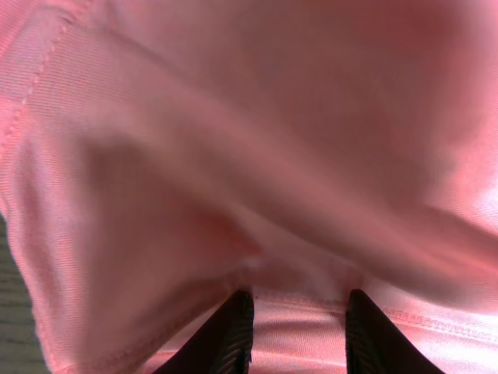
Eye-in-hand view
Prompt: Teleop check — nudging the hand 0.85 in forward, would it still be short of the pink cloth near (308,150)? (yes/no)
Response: No.

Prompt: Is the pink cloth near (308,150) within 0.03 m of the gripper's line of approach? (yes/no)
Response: No.

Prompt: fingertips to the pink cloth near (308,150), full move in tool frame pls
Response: Right 0.2 in, up 1.7 in, forward 0.4 in.

